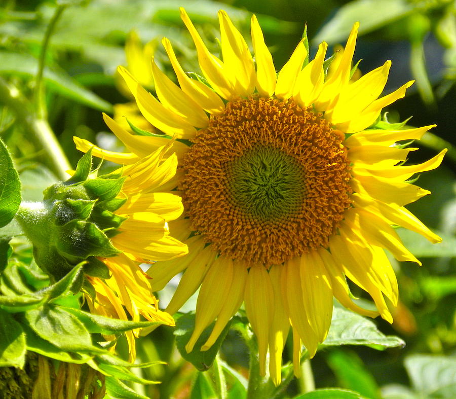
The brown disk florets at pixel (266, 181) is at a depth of 21.7 inches.
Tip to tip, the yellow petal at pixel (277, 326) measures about 2.4 inches.
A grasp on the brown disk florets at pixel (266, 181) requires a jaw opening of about 3.5 inches.
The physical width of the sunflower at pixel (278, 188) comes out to 7.0 inches.
